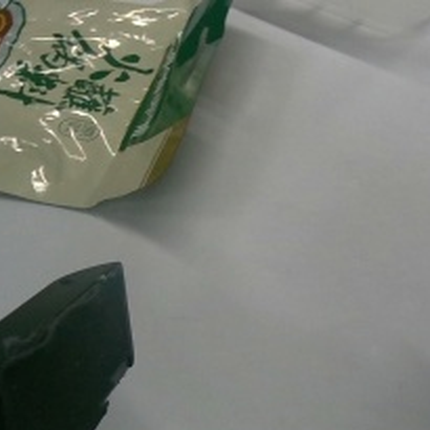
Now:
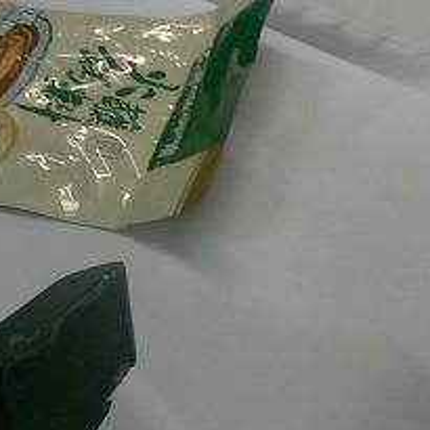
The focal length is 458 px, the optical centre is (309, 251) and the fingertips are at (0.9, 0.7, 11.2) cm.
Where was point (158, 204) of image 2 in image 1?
[126, 181]
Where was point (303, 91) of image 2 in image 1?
[275, 73]
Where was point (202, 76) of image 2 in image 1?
[174, 57]
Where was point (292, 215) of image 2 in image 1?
[262, 193]
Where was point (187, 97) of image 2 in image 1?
[160, 79]
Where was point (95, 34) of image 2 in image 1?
[69, 18]
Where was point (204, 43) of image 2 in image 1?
[178, 26]
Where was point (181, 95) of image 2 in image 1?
[154, 78]
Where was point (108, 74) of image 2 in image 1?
[81, 58]
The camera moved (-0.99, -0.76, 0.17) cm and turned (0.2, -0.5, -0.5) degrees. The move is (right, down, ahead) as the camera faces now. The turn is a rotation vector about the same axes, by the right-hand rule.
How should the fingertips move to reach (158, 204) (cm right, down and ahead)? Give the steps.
In image 1: (126, 181)
Lens distortion: small
Without the rotation = (126, 181) rotated by (-0.2, 0.5, 0.5) degrees = (131, 181)
Parallax in x = 131 - 158 = -27 px
Pixels from centre = 131 - 309 = -178 px
Depth = (focal length * move right - pixels from centre * move ahead) / parallax = (458 * (-0.99) - (-178) * 0.17) / (-27) = (-453.42 - (-30.26)) / (-27) = -423.16 / (-27) = 15.7 cm
Right of the camera = (x - centre x) * depth / focal length = (158 - 309) * 15.7 / 458 = -5.2 cm
Down from the camera = (y - centre y) * depth / focal length = (204 - 251) * 15.7 / 458 = -1.6 cm
From the fingertips = (right, down, depth) - fingertips = (-5.2, -1.6, 15.7) - (0.9, 0.7, 11.2) = (-6.1, -2.3, 4.5) cm
Between the fingers? no
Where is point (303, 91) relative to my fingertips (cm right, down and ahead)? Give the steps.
In image 1: (275, 73)
Lens distortion: small
Without the rotation = (275, 73) rotated by (-0.2, 0.5, 0.5) degrees = (281, 75)
Parallax in x = 281 - 303 = -22 px
Pixels from centre = 281 - 309 = -28 px
Depth = (focal length * move right - pixels from centre * move ahead) / parallax = (458 * (-0.99) - (-28) * 0.17) / (-22) = (-453.42 - (-4.76)) / (-22) = -448.66 / (-22) = 20.4 cm
Right of the camera = (x - centre x) * depth / focal length = (303 - 309) * 20.4 / 458 = -0.3 cm
Down from the camera = (y - centre y) * depth / focal length = (91 - 251) * 20.4 / 458 = -7.1 cm
From the fingertips = (right, down, depth) - fingertips = (-0.3, -7.1, 20.4) - (0.9, 0.7, 11.2) = (-1.2, -7.8, 9.2) cm
Between the fingers? no
